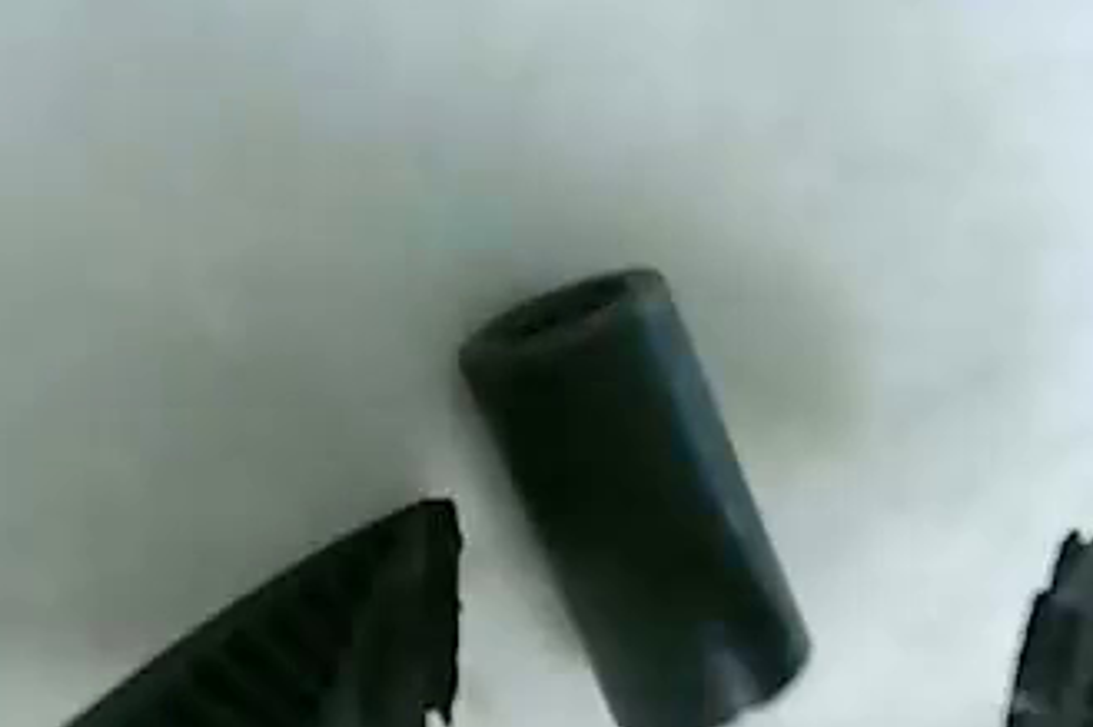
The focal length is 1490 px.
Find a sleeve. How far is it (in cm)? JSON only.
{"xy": [636, 506], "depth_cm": 11.6}
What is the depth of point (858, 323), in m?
0.138
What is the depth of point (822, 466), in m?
0.138
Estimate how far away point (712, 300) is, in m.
0.133
